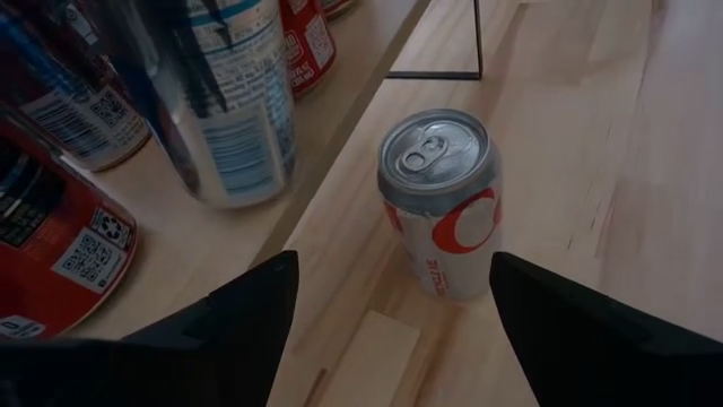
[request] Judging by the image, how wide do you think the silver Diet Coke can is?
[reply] 2.3 in.
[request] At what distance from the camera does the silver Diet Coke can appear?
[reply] 6.7 in.
